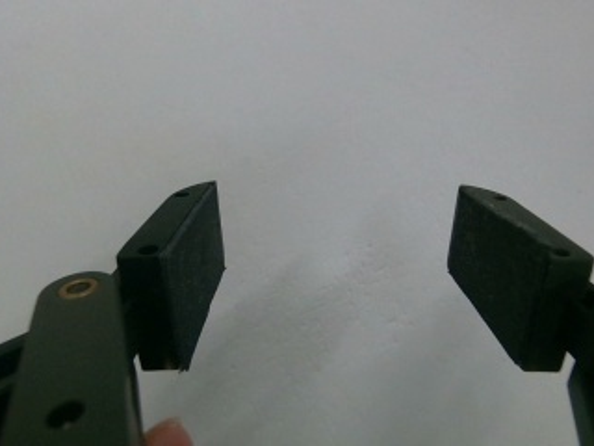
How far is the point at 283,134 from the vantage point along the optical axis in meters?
0.17

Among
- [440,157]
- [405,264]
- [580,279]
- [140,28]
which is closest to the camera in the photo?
[580,279]

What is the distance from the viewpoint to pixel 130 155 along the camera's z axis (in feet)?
0.53

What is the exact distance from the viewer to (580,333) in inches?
2.51

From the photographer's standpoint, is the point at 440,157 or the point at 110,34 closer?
the point at 440,157

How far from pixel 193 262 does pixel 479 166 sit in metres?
0.12

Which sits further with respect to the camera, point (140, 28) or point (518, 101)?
point (140, 28)

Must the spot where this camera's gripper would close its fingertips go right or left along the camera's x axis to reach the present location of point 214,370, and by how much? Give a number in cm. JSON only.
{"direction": "left", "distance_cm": 3.2}

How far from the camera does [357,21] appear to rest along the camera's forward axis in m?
0.21

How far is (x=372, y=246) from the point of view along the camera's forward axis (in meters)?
0.14

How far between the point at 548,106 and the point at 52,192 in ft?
0.70

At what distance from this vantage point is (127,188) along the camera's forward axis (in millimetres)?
154

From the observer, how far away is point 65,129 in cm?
17.0

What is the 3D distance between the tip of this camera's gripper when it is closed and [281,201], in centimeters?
4.6

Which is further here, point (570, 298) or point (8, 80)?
point (8, 80)

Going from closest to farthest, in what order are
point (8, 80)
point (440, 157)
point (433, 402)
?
point (433, 402) → point (440, 157) → point (8, 80)

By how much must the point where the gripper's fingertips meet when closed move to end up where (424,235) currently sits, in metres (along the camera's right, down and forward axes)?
(0.037, 0.009, 0.036)

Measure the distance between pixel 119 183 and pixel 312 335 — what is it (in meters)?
0.09

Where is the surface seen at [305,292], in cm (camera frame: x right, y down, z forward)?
(0.3, 2.3, 13.2)

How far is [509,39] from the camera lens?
207 millimetres

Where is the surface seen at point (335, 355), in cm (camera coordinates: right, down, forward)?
(1.2, 4.0, 12.1)

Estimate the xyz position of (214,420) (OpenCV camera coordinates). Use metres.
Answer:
(-0.023, 0.055, 0.112)

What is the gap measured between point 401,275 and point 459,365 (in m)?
0.03

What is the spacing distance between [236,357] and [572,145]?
162 millimetres

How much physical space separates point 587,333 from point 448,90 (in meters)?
0.15

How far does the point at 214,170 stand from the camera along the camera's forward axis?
0.520ft

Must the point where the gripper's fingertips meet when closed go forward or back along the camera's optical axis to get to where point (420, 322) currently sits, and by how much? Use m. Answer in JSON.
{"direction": "forward", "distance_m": 0.019}
